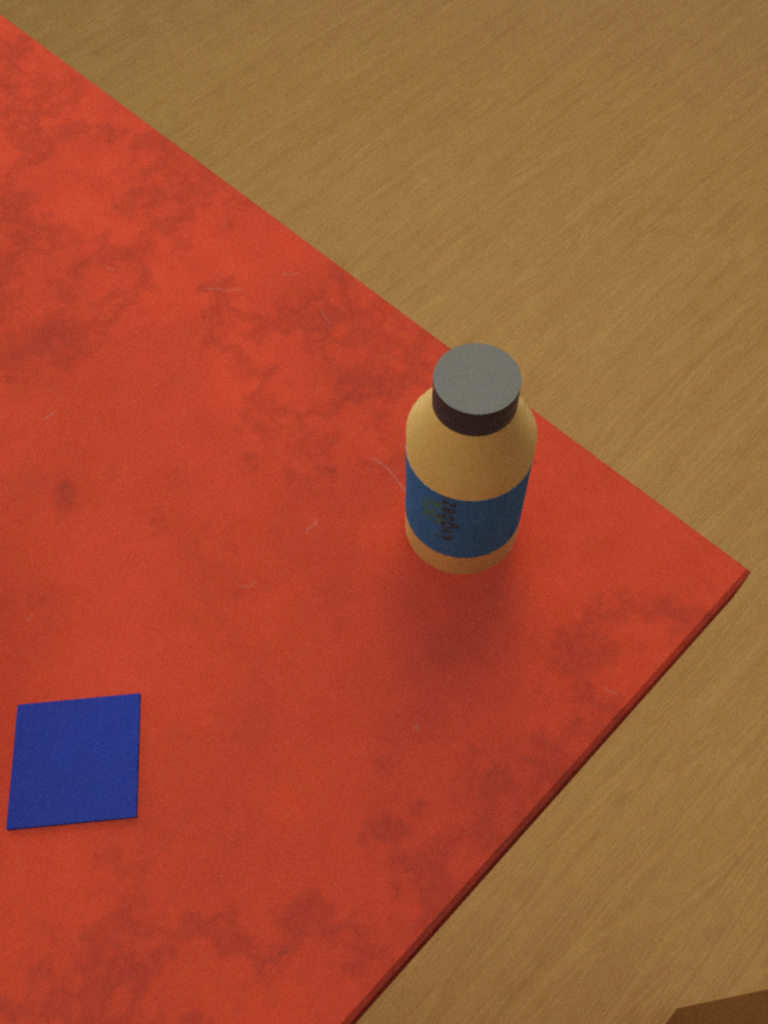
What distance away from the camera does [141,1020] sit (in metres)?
0.330

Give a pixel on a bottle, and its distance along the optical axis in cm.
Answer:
[468,460], 34.2 cm

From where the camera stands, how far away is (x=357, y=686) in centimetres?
38.6

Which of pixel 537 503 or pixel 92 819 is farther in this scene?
pixel 537 503

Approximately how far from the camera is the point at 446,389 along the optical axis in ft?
1.082

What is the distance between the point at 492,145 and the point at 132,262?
1326 mm

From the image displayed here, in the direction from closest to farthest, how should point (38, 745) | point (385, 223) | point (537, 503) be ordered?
point (38, 745)
point (537, 503)
point (385, 223)

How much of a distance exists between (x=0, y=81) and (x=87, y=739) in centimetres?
40.3

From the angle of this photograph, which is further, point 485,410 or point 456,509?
point 456,509

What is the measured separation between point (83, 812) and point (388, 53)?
173.9cm

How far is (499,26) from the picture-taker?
184.4 cm

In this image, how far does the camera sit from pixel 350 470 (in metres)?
0.435

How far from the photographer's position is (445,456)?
344 mm

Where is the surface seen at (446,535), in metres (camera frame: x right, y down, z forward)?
(0.024, 0.009, 0.382)

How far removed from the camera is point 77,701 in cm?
38.3

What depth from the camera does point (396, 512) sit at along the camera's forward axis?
42.4cm

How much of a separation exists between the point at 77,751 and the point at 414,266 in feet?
4.208

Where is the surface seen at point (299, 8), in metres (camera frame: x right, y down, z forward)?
(-0.162, -0.963, 1.880)
